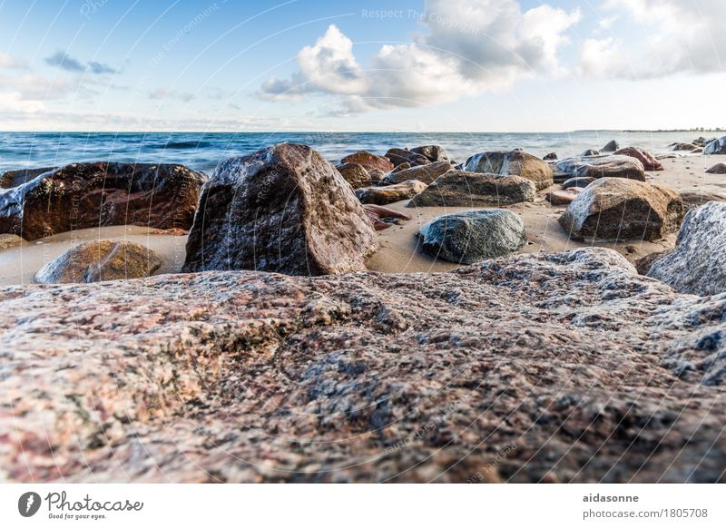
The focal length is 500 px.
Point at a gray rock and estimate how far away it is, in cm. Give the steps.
Pixel: (279, 216)
Opposite edges: (196, 214), (368, 220)
Size in pixels = sqrt((368 - 196)**2 + (220 - 214)**2) = 172 px
True size ~ 72.0 cm
Depth = focal length * true size / size in pixels = 500 * 72.0 / 172 = 209.3 cm
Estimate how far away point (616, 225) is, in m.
2.610
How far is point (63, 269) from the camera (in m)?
2.212
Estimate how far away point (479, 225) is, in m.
2.445
